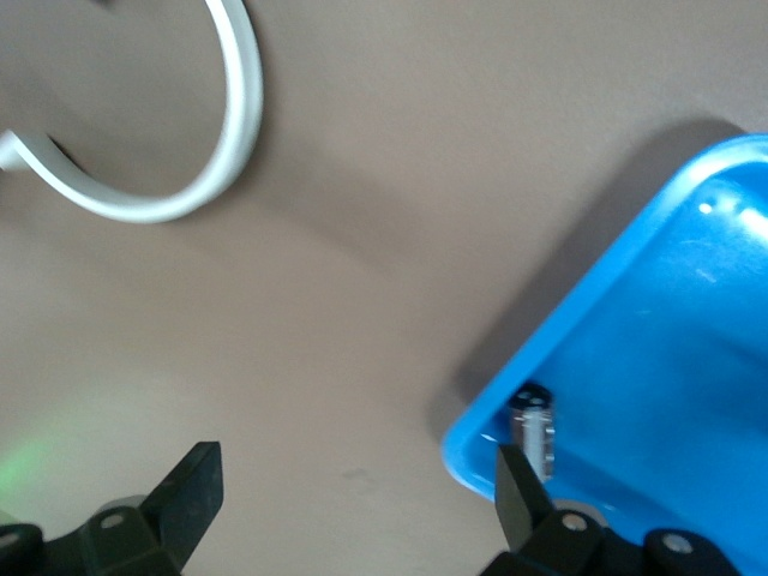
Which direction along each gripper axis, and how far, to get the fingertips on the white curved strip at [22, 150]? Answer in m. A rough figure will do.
0.21 m left, 0.14 m up and 0.12 m forward.

